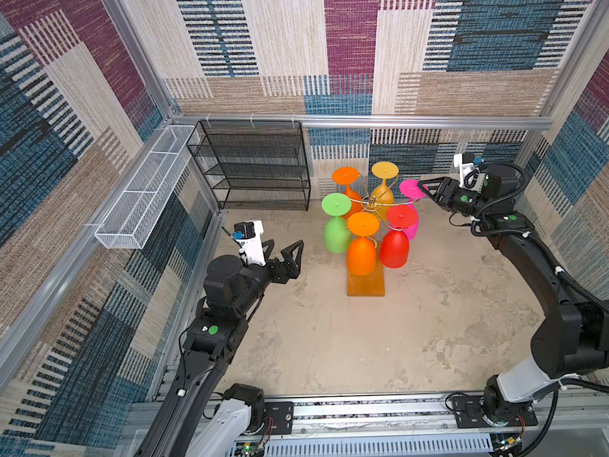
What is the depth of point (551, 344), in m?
0.467
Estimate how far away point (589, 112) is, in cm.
81.2
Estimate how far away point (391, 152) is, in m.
1.108
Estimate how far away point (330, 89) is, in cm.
91.3
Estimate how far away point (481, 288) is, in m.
0.985
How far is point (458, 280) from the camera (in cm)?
100.1
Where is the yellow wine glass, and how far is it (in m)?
(382, 198), 0.901 m
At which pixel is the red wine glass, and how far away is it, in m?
(394, 242), 0.777 m
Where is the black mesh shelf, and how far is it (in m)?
(247, 165), 1.126 m
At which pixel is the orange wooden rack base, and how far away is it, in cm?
(373, 285), 97.0 cm
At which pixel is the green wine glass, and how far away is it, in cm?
(336, 205), 75.2 cm
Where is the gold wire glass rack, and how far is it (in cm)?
(370, 200), 77.7 cm
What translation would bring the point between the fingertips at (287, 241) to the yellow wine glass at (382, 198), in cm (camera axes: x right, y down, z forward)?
24.7, -12.4, 20.2
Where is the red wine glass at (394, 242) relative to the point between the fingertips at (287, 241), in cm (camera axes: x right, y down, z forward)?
26.4, 0.5, 7.8
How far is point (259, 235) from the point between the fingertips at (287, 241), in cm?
10.8
